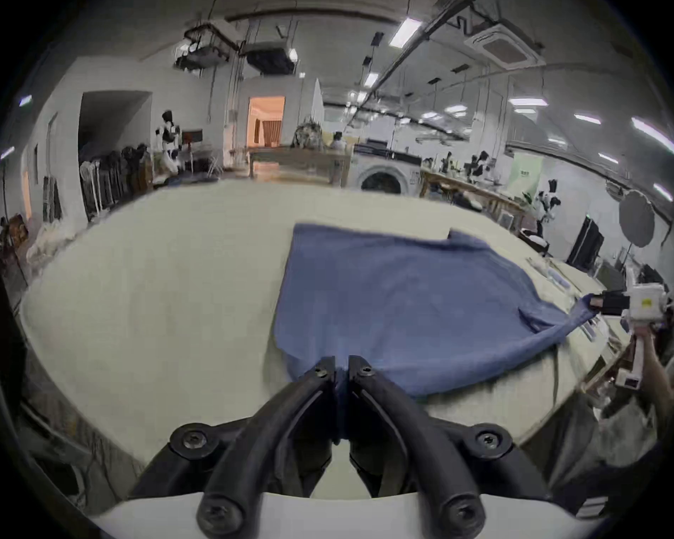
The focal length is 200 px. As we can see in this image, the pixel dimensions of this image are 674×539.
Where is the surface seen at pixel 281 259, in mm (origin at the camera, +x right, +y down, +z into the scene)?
(-105, -18, 373)

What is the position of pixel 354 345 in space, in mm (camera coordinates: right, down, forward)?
(20, 88, 221)

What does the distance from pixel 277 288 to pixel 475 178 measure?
4.94 m

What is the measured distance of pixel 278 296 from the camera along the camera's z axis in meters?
0.29

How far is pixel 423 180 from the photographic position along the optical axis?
1586 millimetres

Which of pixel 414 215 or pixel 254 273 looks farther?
pixel 414 215

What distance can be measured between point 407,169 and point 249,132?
19.923 ft

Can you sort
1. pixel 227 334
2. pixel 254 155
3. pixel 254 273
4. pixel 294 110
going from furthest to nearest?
pixel 294 110 → pixel 254 155 → pixel 254 273 → pixel 227 334

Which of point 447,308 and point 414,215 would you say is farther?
point 414,215

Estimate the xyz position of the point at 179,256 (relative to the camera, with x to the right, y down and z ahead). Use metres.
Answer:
(-0.318, -0.026, 0.327)

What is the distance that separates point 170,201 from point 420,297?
0.89 metres

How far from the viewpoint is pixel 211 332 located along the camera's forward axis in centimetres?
21.9

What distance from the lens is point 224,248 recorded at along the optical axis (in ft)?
1.23

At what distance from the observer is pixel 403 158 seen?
1.41 meters

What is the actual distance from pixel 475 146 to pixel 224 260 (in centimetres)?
765.1

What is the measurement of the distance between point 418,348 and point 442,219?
786mm

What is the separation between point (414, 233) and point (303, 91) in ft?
21.75

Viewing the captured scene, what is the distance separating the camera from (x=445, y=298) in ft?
0.98

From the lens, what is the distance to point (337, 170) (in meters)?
1.61

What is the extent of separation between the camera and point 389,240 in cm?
47.4

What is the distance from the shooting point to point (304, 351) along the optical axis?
207mm

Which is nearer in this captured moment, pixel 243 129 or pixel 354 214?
pixel 354 214

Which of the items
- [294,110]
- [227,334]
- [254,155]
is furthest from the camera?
[294,110]
